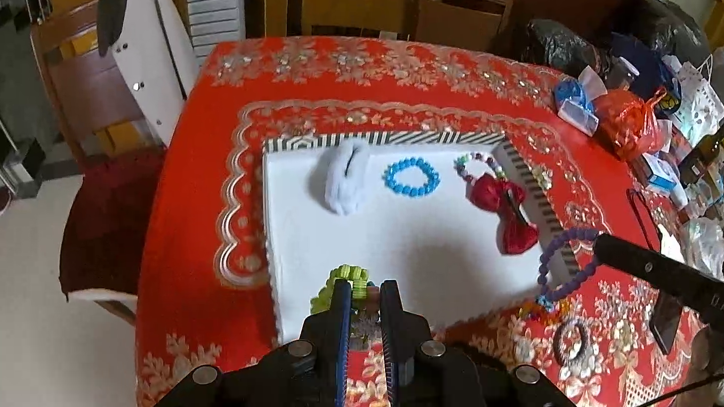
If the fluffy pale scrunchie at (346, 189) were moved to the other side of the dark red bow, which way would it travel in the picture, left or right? right
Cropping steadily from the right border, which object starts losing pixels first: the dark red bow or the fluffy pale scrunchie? the dark red bow
